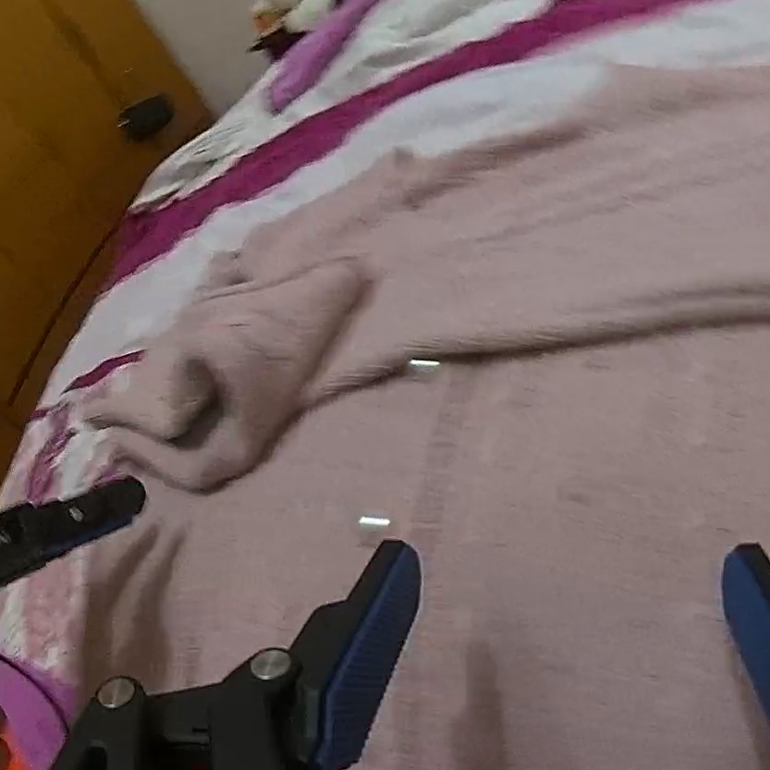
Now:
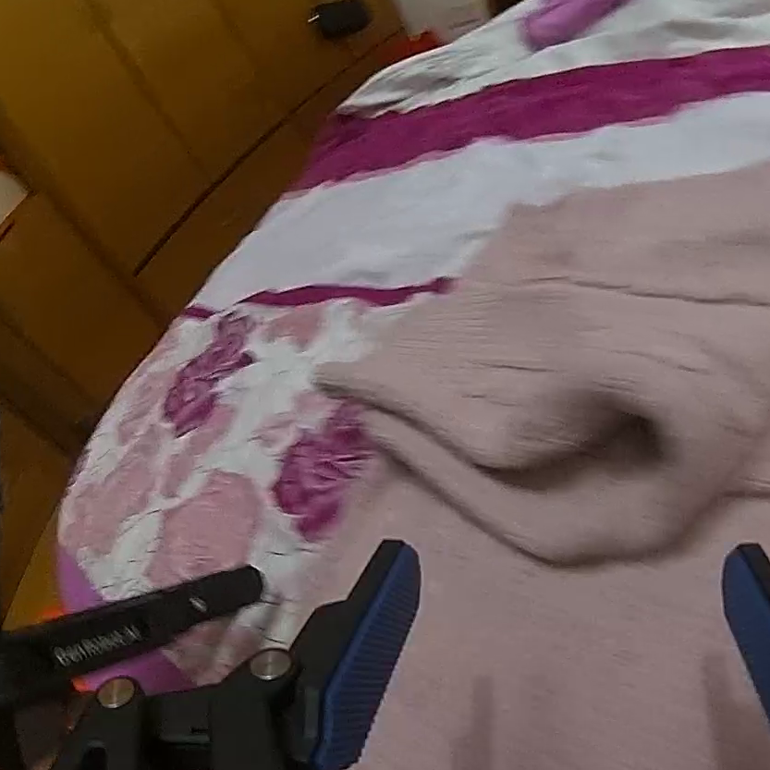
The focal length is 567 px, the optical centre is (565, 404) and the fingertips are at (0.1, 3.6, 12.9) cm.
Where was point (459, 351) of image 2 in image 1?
[157, 369]
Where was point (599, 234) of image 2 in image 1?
[265, 257]
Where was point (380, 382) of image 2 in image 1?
[118, 406]
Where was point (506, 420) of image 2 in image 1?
[168, 402]
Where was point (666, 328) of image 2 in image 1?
[248, 304]
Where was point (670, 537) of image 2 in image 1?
[256, 450]
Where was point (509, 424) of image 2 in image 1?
[169, 404]
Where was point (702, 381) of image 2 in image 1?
[245, 329]
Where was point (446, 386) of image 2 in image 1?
[151, 396]
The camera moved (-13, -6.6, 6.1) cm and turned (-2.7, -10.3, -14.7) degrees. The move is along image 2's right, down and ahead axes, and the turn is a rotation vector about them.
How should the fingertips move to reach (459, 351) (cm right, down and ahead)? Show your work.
Match in image 1: (157, 369)
Lens distortion: too large to triangulate
Depth by eye ≈ 26.4 cm
Right of the camera = (x − centre x) × depth / focal length = (459 − 565) × 26.4 / 567 = -4.9 cm
Down from the camera = (y − centre y) × depth / focal length = (351 − 404) × 26.4 / 567 = -2.5 cm
Offset = (right, down, depth) − fingertips = (-4.9, -2.5, 26.4) − (0.1, 3.6, 12.9) = (-5.0, -6.1, 13.5) cm
If I closed now, would that point be between the fingertips? no
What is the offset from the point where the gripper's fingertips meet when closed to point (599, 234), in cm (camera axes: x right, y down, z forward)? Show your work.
Match in image 1: (265, 257)
Lens distortion: too large to triangulate
Depth by eye ≈ 30.9 cm
Right of the camera ≈ 1.9 cm
Down from the camera ≈ -9.6 cm
Offset = (right, down, depth) − fingertips = (1.9, -9.6, 30.9) − (0.1, 3.6, 12.9) = (1.8, -13.2, 18.0) cm
If I closed now, would that point be between the fingertips? no
